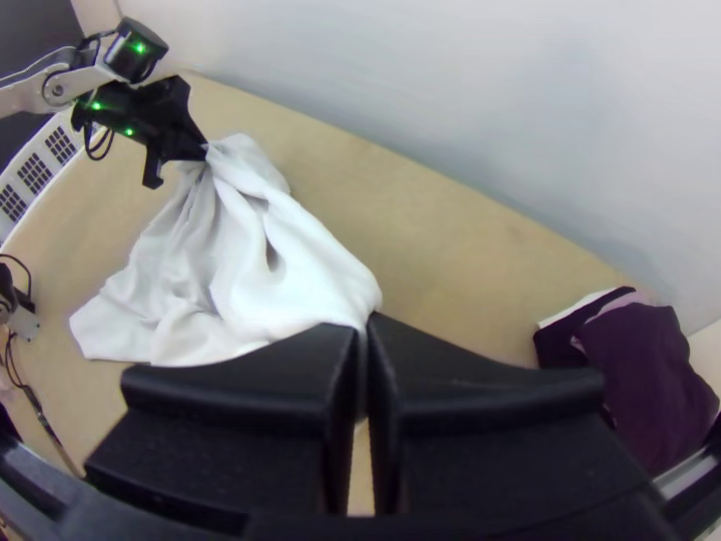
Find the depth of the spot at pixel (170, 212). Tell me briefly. 45.7 centimetres, roughly.
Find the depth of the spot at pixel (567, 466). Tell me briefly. 3.2 centimetres, roughly.
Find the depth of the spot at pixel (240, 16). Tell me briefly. 52.8 centimetres, roughly.
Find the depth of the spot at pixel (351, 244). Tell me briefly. 49.6 centimetres, roughly.
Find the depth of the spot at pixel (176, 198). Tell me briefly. 46.1 centimetres, roughly.
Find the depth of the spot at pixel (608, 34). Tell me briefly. 26.1 centimetres, roughly.
